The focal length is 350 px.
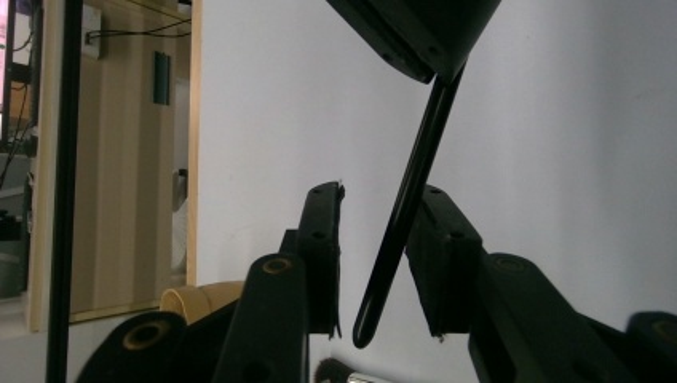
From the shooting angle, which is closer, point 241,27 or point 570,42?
point 570,42

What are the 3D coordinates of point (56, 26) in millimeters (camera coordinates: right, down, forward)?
(-772, -450, 940)

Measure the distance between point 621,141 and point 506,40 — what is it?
0.224ft

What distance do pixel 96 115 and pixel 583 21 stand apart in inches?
58.99

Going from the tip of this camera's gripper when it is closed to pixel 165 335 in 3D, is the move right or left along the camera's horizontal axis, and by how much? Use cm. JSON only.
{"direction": "left", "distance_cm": 3.9}

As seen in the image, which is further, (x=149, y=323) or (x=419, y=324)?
(x=419, y=324)

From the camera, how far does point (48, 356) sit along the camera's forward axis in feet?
2.82

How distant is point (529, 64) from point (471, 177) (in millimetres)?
58

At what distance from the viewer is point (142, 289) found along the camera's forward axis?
131.8 centimetres

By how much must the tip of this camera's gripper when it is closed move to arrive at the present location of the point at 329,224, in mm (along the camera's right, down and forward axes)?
(-12, 1, -27)

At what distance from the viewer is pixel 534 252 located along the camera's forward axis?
15.2cm

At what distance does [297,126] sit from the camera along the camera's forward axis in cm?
28.7

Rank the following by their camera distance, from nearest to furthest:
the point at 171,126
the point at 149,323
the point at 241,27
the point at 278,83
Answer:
the point at 149,323, the point at 278,83, the point at 241,27, the point at 171,126

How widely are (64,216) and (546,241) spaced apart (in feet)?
3.58

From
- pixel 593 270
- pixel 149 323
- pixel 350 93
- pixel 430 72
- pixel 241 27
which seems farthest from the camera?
pixel 241 27

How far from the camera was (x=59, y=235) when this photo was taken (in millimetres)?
884

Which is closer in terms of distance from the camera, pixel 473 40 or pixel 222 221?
pixel 473 40

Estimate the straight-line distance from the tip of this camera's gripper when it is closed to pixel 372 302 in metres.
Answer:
0.03

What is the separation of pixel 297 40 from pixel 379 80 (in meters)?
0.11

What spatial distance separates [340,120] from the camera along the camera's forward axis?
0.814 feet

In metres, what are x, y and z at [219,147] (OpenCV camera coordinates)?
(-0.137, -0.050, 0.396)

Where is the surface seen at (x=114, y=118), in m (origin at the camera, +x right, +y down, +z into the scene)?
(-0.845, -0.270, 1.291)

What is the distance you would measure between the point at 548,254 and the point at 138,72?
5.187 feet

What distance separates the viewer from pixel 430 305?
0.08 metres

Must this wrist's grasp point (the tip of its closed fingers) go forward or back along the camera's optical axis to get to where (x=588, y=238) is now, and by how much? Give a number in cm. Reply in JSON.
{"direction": "forward", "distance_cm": 2.5}

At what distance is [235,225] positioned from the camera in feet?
1.19

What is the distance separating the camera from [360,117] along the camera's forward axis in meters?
0.23
